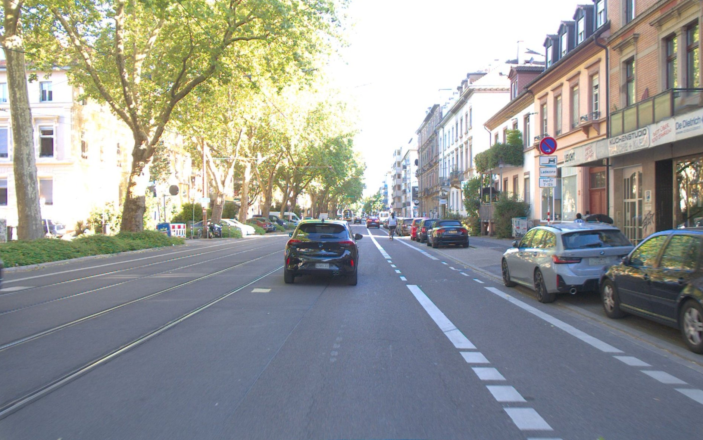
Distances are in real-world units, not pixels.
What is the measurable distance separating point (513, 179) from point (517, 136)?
3.40 m

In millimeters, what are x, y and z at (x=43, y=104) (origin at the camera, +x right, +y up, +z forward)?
(-23632, 8461, 46441)

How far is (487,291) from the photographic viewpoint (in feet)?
42.9

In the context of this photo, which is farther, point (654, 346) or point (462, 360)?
point (654, 346)

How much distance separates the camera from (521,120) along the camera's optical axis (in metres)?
37.4

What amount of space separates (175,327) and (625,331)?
6281 mm

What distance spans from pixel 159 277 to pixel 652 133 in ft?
45.5

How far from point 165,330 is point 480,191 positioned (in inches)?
1480

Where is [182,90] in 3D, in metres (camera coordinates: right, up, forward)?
(-8.34, 6.09, 29.77)

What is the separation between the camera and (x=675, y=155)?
749 inches

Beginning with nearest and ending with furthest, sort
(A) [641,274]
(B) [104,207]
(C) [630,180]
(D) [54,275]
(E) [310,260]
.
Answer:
(A) [641,274] < (E) [310,260] < (D) [54,275] < (C) [630,180] < (B) [104,207]

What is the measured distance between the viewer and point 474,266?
20282 mm

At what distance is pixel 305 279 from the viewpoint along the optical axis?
1351cm

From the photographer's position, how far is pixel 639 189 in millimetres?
23731

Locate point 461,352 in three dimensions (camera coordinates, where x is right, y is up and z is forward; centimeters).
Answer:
(124, -143, 683)

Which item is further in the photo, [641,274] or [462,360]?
[641,274]

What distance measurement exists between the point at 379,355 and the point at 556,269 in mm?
5503

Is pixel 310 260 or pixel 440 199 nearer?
pixel 310 260

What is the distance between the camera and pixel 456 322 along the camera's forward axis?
29.5 ft

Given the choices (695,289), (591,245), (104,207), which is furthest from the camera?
(104,207)

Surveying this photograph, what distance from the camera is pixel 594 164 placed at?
78.4ft

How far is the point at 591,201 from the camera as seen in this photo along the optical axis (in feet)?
88.4

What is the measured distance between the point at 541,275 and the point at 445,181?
186 ft
